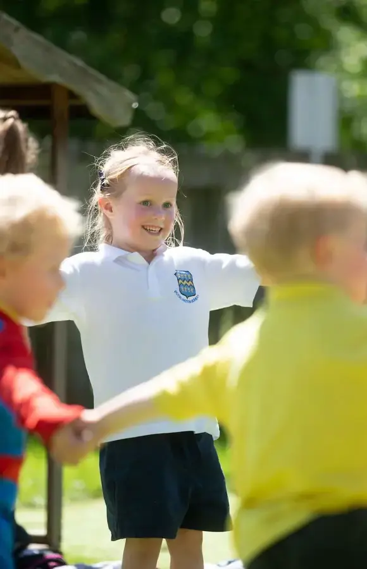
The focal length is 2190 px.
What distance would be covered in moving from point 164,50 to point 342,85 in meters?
4.33

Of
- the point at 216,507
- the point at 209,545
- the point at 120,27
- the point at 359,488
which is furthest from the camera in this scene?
the point at 120,27

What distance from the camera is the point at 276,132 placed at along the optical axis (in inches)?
1061

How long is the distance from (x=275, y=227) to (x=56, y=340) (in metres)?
5.95

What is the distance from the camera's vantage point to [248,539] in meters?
4.64

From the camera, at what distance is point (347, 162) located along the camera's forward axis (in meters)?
18.3

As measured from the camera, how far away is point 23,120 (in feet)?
39.4

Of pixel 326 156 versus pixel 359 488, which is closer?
pixel 359 488

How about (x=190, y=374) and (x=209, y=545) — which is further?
(x=209, y=545)

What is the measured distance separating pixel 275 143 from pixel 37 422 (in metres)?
22.4

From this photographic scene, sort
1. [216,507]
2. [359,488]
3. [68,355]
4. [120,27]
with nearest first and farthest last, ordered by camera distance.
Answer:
[359,488], [216,507], [68,355], [120,27]

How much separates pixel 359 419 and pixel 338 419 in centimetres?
4

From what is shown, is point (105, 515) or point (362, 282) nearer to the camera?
point (362, 282)

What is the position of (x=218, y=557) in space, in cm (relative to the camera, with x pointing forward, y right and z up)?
(1002, 16, -125)

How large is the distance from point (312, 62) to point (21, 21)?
16.1 ft

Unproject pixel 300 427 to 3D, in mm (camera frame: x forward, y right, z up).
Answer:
(4512, 242, -295)

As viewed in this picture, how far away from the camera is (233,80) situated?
26344mm

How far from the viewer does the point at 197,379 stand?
194 inches

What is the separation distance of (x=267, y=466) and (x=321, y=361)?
25 cm

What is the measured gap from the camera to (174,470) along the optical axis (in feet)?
23.4

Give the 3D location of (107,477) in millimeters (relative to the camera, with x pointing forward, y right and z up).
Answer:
(7172, -248, -631)

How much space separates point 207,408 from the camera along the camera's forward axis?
4945mm

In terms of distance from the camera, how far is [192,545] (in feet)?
24.2
